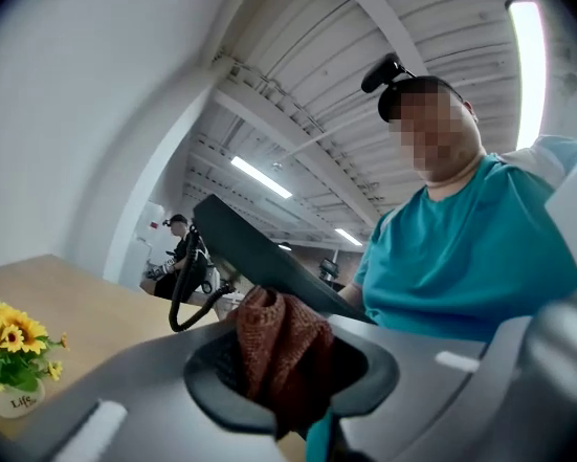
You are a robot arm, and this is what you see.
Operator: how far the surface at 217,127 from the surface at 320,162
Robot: I get 5.9 feet.
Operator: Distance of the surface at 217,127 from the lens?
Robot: The depth is 7.3 feet.
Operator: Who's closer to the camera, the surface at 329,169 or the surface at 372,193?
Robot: Looks like the surface at 329,169.
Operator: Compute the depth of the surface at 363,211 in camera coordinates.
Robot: 9.5 feet, roughly.
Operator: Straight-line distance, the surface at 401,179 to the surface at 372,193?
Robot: They're about 2.2 feet apart.
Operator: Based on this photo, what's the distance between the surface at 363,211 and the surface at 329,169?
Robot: 3.9 feet
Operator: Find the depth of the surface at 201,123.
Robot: About 7.1 feet from the camera.
